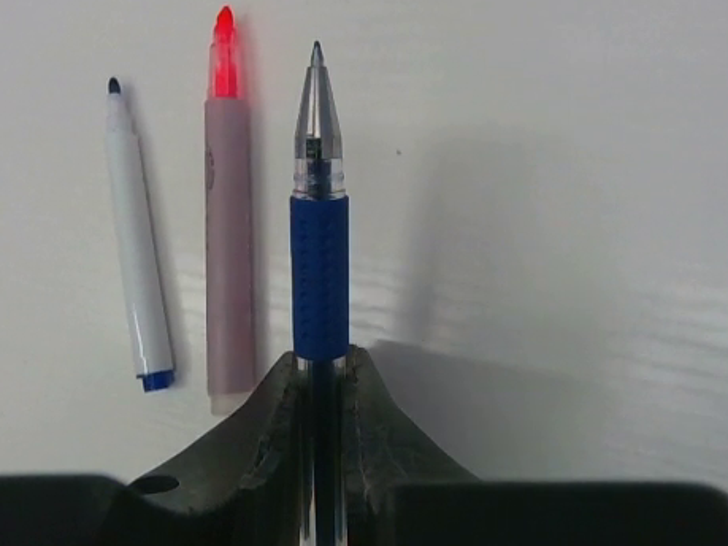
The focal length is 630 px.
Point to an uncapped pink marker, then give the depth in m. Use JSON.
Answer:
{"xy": [227, 230], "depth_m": 0.161}

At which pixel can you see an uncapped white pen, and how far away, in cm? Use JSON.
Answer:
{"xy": [137, 238], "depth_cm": 16.9}

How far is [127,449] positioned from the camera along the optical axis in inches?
6.82

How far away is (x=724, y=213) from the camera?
0.431 feet

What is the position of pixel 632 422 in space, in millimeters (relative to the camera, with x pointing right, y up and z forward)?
(58, -32, 135)

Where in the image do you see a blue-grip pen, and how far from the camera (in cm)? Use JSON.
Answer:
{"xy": [319, 254], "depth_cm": 11.2}

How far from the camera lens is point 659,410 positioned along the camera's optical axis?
134 millimetres

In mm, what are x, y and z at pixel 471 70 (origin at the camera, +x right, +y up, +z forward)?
(25, 47, 148)

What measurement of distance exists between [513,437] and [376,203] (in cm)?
6.3

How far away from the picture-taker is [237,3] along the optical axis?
167 mm

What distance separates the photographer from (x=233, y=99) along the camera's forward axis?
16.1cm

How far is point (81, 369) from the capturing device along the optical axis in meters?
0.179

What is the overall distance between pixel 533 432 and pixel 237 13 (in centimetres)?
13.0

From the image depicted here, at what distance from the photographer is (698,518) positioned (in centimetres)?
3.3

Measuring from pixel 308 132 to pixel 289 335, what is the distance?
0.214ft

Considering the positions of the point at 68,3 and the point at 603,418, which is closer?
the point at 603,418

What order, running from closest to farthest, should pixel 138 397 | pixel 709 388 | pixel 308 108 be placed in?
pixel 308 108 < pixel 709 388 < pixel 138 397

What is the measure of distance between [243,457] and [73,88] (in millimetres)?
145

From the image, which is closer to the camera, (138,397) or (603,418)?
(603,418)

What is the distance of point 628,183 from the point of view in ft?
0.450
